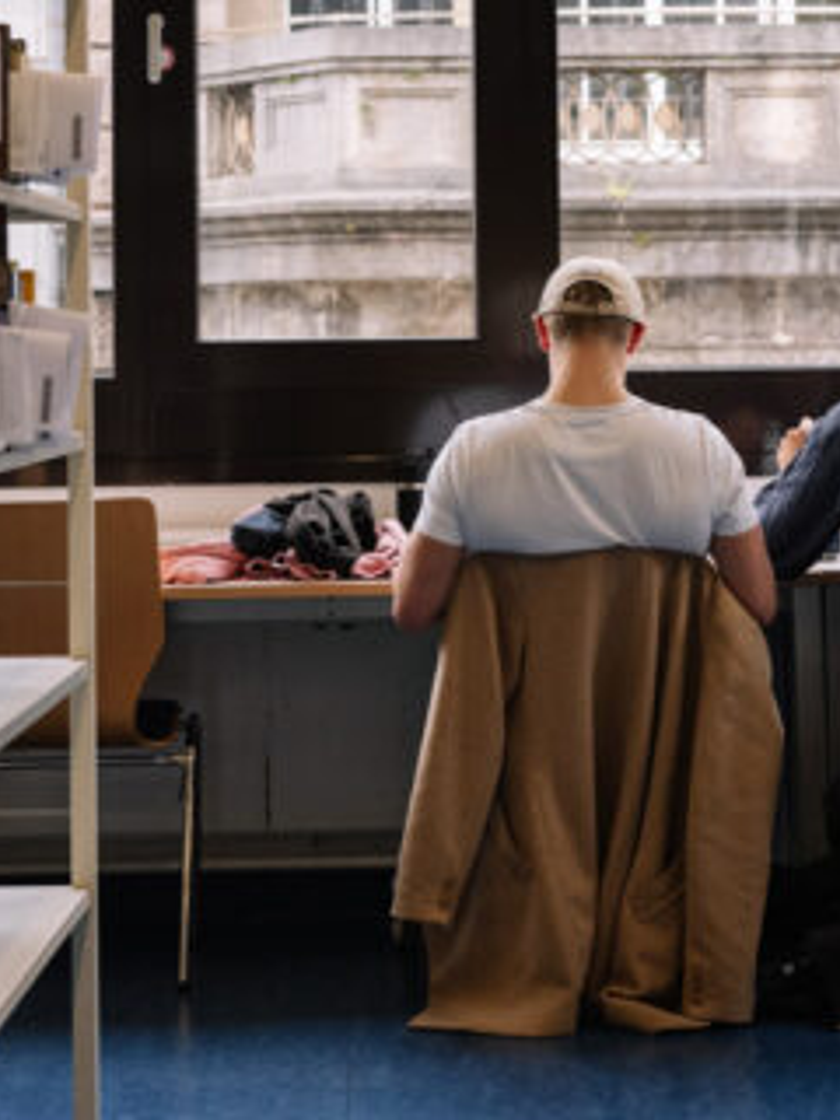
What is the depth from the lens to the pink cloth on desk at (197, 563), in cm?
418.4
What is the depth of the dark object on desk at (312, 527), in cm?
423.4
